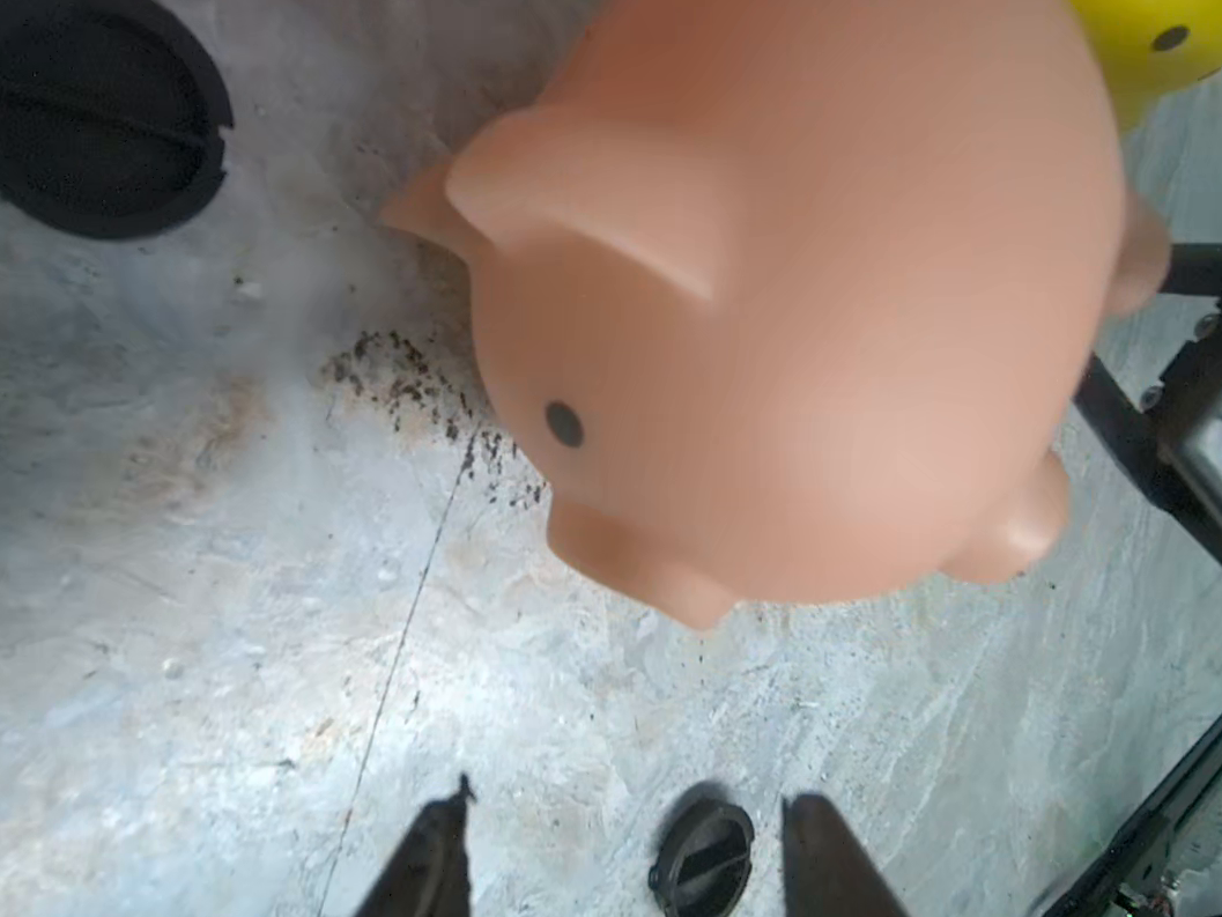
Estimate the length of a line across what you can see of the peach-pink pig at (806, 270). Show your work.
Real size ≈ 9.6 cm
Opposite edges: (502, 423), (1111, 117)
Size in pixels = √((1111 - 502)² + (423 - 117)²) = 682 px
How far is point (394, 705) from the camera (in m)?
0.163
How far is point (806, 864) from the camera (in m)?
0.082
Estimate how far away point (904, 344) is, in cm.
9.5
